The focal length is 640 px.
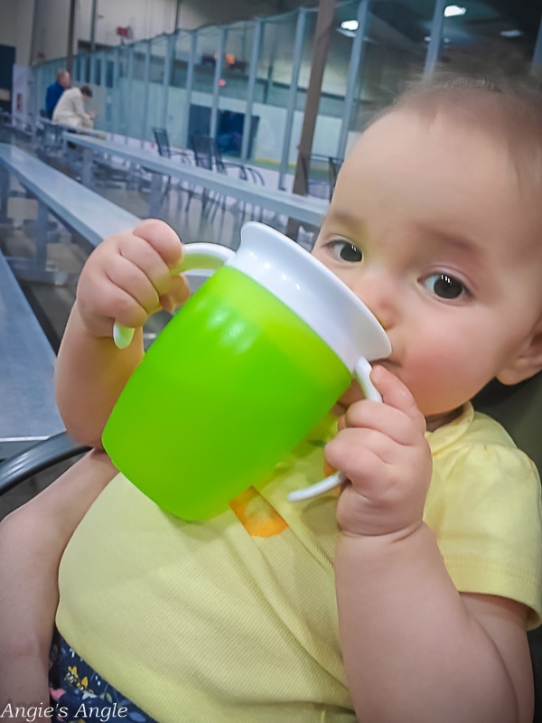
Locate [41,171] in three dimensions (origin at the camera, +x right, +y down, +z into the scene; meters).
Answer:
(-1.60, -1.32, 4.43)

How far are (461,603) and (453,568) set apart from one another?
5cm

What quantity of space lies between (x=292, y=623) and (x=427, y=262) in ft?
1.29

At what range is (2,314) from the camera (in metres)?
2.53

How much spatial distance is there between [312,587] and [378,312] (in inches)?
11.8

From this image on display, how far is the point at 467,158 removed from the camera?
629 millimetres

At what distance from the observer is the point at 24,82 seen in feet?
47.6

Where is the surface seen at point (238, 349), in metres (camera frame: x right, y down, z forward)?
(-0.03, -0.01, 0.51)

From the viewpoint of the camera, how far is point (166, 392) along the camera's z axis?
539 millimetres

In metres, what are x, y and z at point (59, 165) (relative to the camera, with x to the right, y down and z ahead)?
(-2.23, -2.06, 6.72)

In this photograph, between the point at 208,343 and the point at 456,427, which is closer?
the point at 208,343

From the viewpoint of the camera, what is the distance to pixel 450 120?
0.66 meters

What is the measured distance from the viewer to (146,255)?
665 millimetres

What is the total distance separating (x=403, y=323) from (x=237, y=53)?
6.15 metres

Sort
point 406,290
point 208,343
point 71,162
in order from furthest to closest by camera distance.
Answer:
point 71,162 > point 406,290 > point 208,343

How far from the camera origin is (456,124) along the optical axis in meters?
0.65

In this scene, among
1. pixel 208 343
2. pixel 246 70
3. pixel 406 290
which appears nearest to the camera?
pixel 208 343

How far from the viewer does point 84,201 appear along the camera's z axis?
10.5ft

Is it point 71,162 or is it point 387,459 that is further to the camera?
point 71,162

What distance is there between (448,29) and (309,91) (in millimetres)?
1938

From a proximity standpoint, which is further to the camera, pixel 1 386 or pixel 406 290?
pixel 1 386

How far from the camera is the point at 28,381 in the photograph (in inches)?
79.4

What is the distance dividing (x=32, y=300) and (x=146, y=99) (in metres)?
7.90
